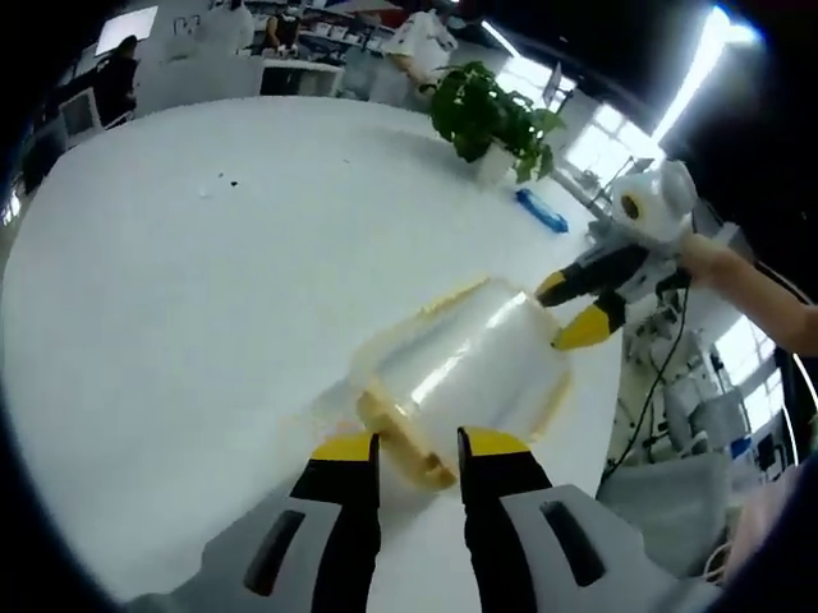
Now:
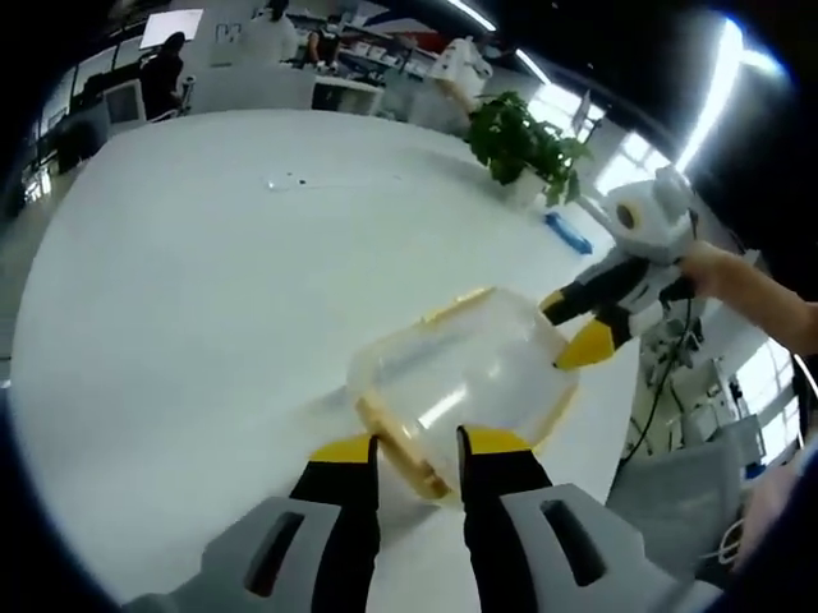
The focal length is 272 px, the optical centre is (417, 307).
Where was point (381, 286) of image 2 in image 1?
[321, 307]
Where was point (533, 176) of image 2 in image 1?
[502, 152]
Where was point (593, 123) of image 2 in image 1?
[565, 94]
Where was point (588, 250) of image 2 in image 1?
[564, 229]
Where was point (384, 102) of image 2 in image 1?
[344, 82]
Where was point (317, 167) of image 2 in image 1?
[257, 163]
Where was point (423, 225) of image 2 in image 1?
[375, 218]
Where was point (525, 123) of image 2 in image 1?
[492, 94]
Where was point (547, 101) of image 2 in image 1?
[516, 73]
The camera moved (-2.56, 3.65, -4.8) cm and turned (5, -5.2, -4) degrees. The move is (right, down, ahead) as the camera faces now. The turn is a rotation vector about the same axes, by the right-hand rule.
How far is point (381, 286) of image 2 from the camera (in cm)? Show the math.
In image 1: (321, 307)
Lens distortion: small
Corrected for the turn = (321, 307) rotated by (-5, 5.2, 4) degrees = (347, 325)
Shift in y = 325 − 286 = 39 px
Pixels from centre = 325 − 307 = 18 px
Depth = (focal length × move down − pixels from centre × move ahead) ÷ shift = (272 × 3.65 − 18 × (-4.8)) ÷ 39 = (992.8 − (-86.4)) ÷ 39 = 1079.2 ÷ 39 = 27.7 cm
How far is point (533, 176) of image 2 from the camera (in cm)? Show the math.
In image 1: (502, 152)
Lens distortion: too large to triangulate
Estimated depth ≈ 59.1 cm
